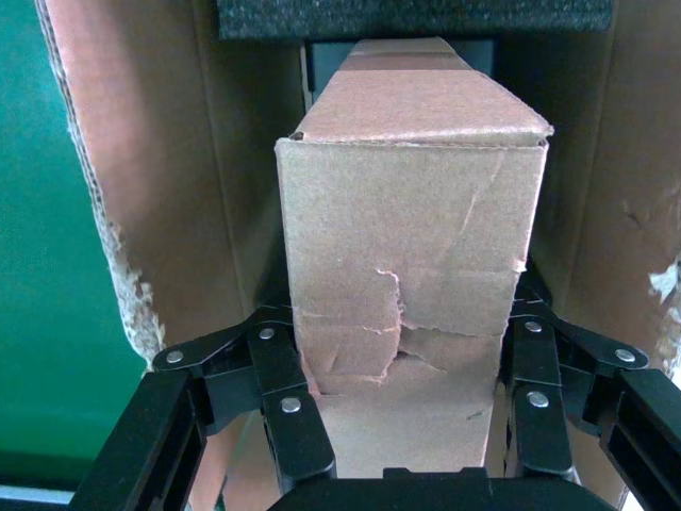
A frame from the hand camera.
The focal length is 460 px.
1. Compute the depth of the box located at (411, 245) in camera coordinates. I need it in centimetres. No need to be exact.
11 cm or so.
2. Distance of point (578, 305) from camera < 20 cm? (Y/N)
N
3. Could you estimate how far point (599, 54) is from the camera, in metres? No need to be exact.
Its depth is about 0.32 m.
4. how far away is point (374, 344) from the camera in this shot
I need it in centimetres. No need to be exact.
Roughly 12 cm.
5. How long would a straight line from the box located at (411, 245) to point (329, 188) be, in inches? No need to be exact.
Straight line: 1 in.
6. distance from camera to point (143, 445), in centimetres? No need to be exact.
It's roughly 9 cm from the lens.
